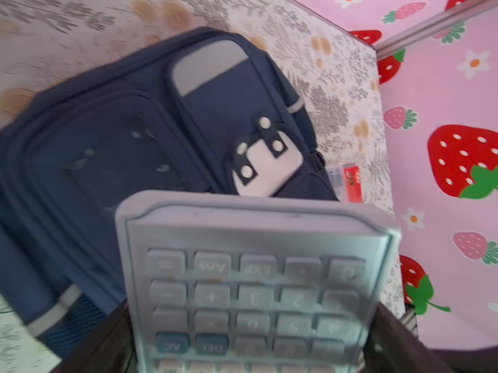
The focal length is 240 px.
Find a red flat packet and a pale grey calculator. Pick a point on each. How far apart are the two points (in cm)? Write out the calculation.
Red flat packet: pixel (350, 182), depth ≈ 55.6 cm
Pale grey calculator: pixel (252, 277), depth ≈ 7.0 cm
Difference across the image ≈ 22.7 cm
Depth difference = 55.6 - 7.0 = 48.6 cm
Straight-line distance = √(difference across the image² + depth difference²) = √(22.7² + 48.6²) = 53.6 cm
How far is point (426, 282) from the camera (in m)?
0.686
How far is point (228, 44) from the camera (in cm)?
29.7
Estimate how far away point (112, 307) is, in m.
0.210
